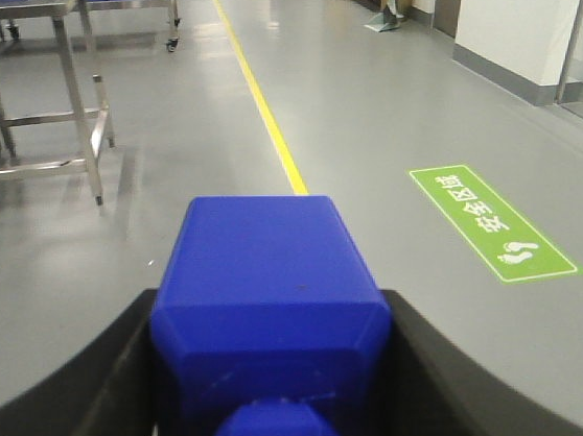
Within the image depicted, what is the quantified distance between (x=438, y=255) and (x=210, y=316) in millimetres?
1732

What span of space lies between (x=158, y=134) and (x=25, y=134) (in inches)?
27.17

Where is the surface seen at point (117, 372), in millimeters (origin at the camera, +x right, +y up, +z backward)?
(-28, -25, -83)

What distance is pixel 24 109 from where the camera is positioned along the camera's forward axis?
2969 mm

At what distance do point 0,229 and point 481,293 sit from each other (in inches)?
66.38

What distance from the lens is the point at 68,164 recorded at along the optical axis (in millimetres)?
1952

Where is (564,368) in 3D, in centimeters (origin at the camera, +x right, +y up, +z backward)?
(68.5, -37.8, -135.1)

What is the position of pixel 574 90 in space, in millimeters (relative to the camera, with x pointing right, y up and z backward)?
(1482, 675, -2763)

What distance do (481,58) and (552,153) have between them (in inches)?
45.81

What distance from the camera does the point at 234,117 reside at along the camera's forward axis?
2793 millimetres

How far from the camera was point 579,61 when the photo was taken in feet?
8.771

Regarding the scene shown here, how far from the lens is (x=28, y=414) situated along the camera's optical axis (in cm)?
7.1

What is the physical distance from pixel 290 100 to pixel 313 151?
0.699 metres

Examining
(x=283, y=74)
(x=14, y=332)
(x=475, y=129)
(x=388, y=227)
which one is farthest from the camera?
(x=283, y=74)

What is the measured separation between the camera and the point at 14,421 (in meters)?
0.069

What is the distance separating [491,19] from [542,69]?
55.2 centimetres

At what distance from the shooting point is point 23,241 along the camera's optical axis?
1.840 metres

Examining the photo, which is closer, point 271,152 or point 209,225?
point 209,225

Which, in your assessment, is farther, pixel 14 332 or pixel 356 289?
pixel 14 332

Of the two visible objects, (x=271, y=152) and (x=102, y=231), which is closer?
(x=102, y=231)

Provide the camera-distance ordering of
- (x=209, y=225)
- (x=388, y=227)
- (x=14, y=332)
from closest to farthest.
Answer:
(x=209, y=225) → (x=14, y=332) → (x=388, y=227)

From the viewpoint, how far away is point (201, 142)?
2533 millimetres

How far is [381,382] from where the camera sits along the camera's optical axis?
0.102m
